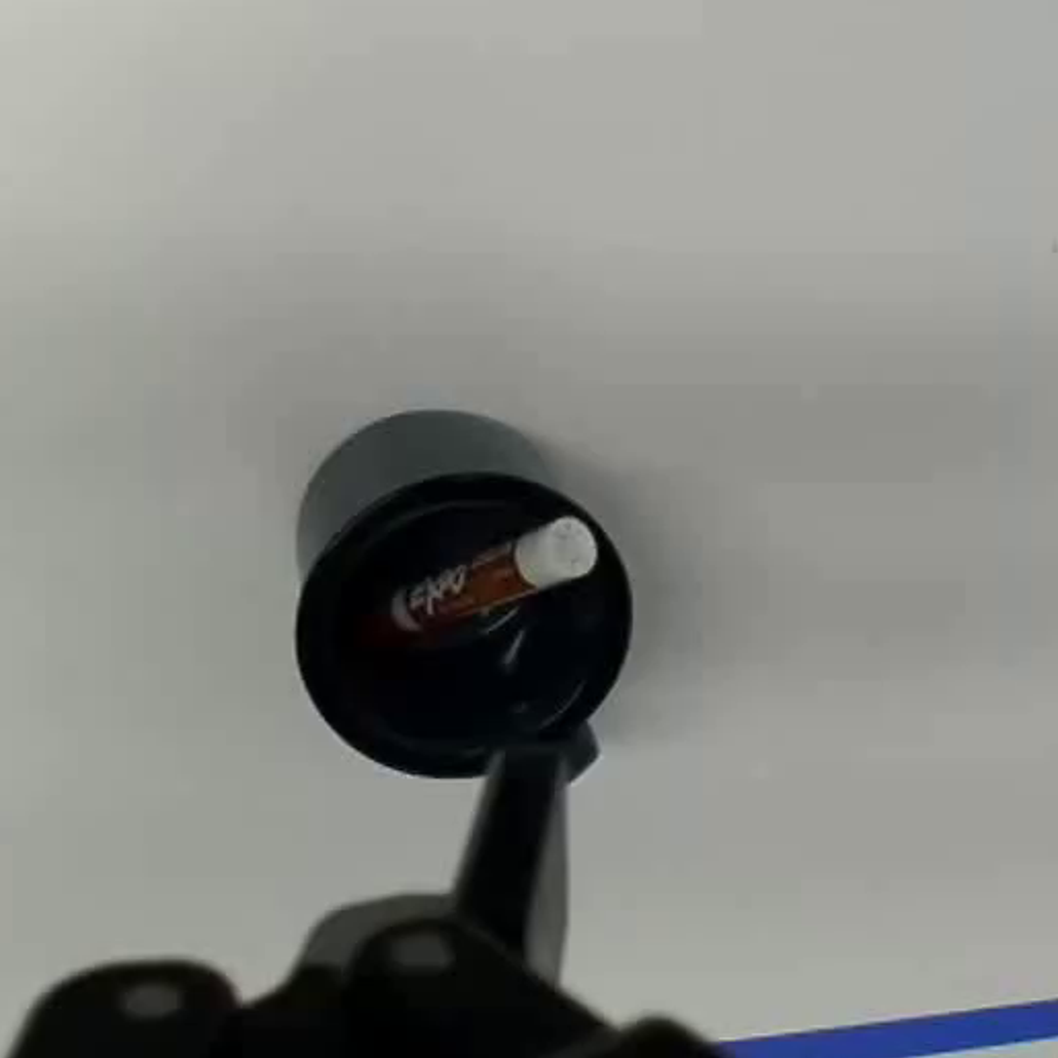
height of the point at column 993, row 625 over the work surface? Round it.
The point at column 993, row 625 is 0 centimetres above the work surface.

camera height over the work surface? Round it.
The lens's height over the work surface is 52 centimetres.

